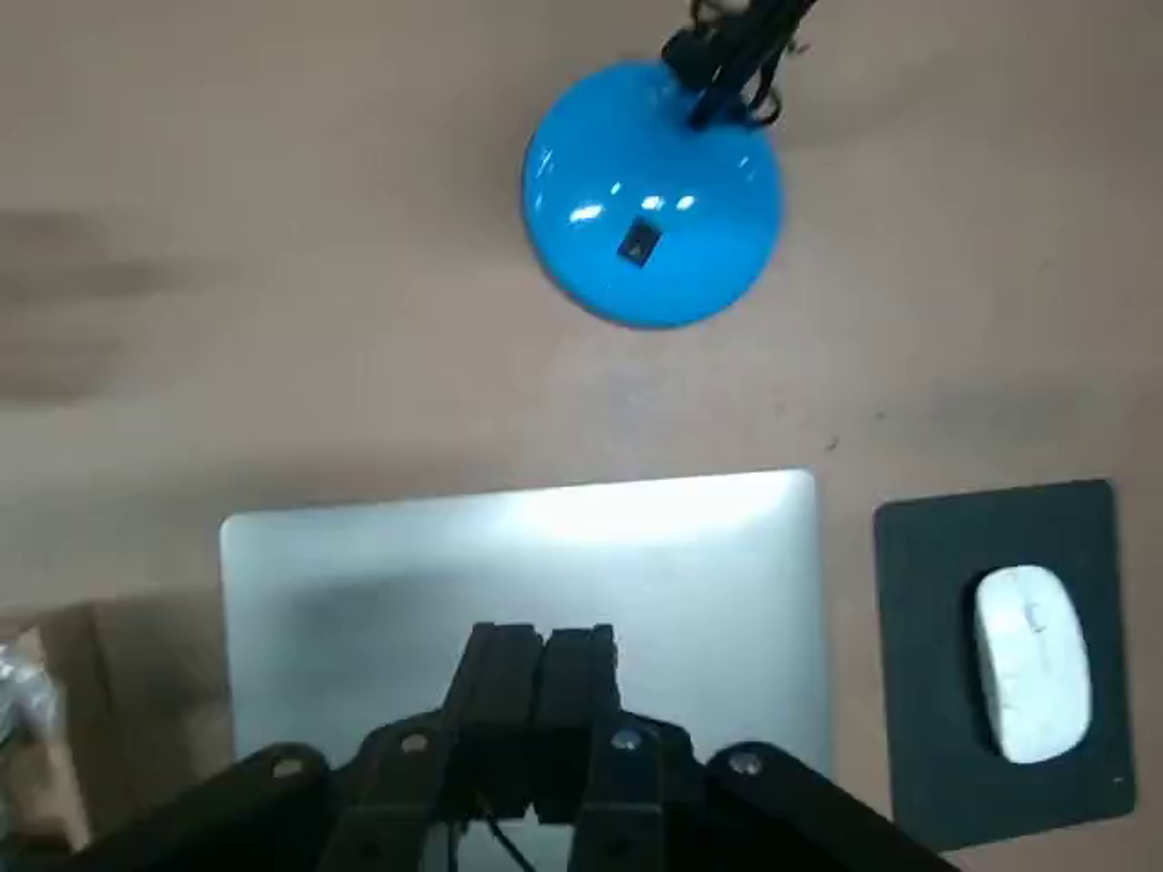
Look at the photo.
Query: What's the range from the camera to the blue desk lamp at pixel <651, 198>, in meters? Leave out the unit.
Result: 0.364
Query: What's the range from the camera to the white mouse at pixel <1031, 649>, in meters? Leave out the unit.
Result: 0.390
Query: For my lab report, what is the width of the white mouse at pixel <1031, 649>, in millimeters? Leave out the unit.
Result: 60
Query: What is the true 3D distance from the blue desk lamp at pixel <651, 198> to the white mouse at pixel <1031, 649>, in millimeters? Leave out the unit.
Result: 325
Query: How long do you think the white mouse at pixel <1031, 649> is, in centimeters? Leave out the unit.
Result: 11.1
